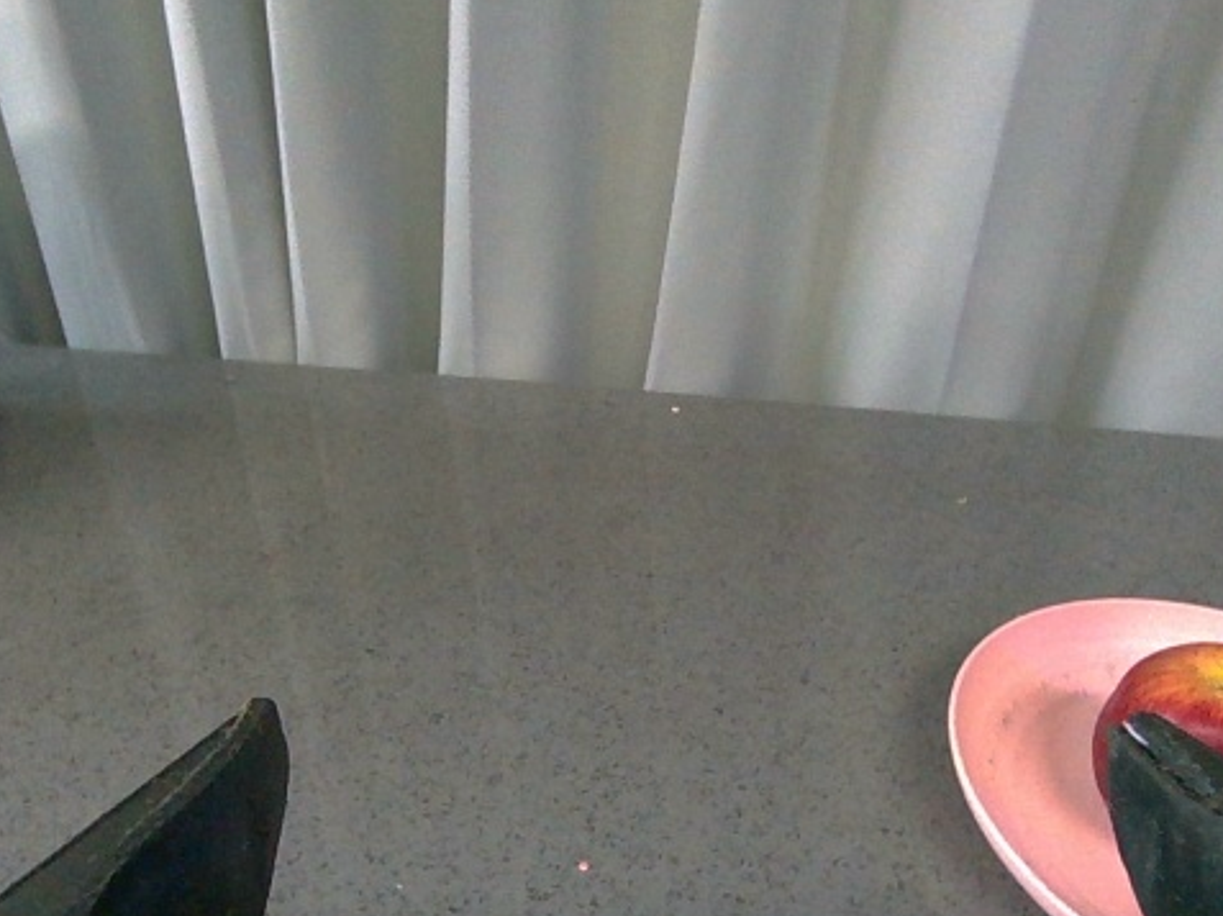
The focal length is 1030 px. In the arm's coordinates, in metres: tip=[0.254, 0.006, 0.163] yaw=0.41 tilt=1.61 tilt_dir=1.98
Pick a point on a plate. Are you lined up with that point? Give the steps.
Plate: at (1031, 691)
Where the gripper would land if lowered vertically: below the picture
Offset right in the picture ≈ 0.196 m
Offset up in the picture ≈ 0.292 m
Picture right, in the arm's axes = (cos(yaw), sin(yaw)) = (cos(0.41), sin(0.41)) = (0.917, 0.399)
Picture up, in the arm's axes = (-sin(yaw), cos(yaw)) = (-0.399, 0.917)
Move = offset right * picture right + offset up * picture up = 0.196 * (0.917, 0.399) + 0.292 * (-0.399, 0.917) = (0.063, 0.346) m
New position = tip + move = (0.254, 0.006) + (0.063, 0.346) = (0.317, 0.352) m
Distance to move = sqrt(0.063^2 + 0.346^2) = 0.352 m
Lined up (within 0.02 m)? 0.352 >= 0.02, so no
